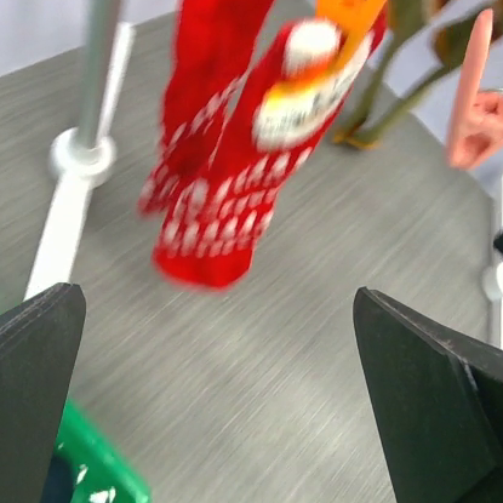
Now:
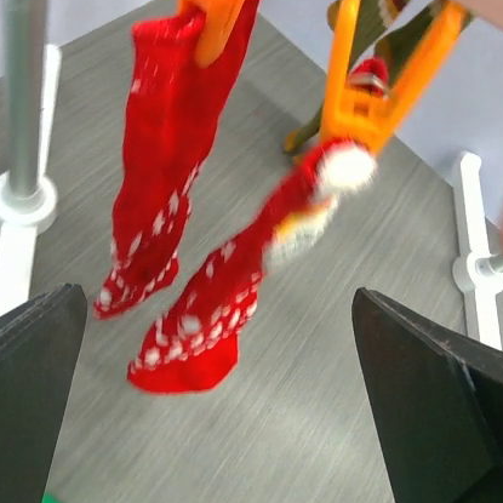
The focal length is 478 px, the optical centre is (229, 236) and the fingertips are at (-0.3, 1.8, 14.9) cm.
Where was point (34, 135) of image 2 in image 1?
[100, 93]
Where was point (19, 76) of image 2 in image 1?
[99, 32]
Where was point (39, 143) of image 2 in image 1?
[104, 104]
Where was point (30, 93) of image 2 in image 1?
[104, 53]
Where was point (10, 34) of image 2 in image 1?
out of view
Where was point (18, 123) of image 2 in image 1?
[90, 74]
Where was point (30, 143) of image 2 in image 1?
[97, 97]
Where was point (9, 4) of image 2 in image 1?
out of view
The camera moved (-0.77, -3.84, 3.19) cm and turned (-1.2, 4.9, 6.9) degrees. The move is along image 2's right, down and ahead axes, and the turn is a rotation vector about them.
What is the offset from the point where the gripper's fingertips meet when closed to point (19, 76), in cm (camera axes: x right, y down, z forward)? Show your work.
Match in image 1: (99, 32)
Lens distortion: small
Corrected for the turn = (99, 32) rotated by (1.2, -4.9, -6.9) degrees = (27, 34)
Shift in y = 34 - 76 = -42 px
Pixels from centre = 34 - 236 = -202 px
Depth = (focal length · move down - pixels from centre · move ahead) / shift = (478 · (-3.84) - (-202) · 3.19) / (-42) = (-1835.52 - (-644.38)) / (-42) = -1191.14 / (-42) = 28.4 cm
Right of the camera ≈ -12.6 cm
Down from the camera ≈ -9.6 cm
From the fingertips = (right, down, depth) - fingertips = (-12.6, -9.6, 28.4) - (-0.3, 1.8, 14.9) = (-12.3, -11.4, 13.5) cm
Between the fingers? no
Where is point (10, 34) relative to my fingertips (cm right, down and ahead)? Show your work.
Match in image 1: out of view, so can't triangulate
Depth by eye ≈ 25.5 cm
Right of the camera ≈ -11.8 cm
Down from the camera ≈ -10.9 cm
From the fingertips = (right, down, depth) - fingertips = (-11.8, -10.9, 25.5) - (-0.3, 1.8, 14.9) = (-11.5, -12.7, 10.6) cm
Between the fingers? no
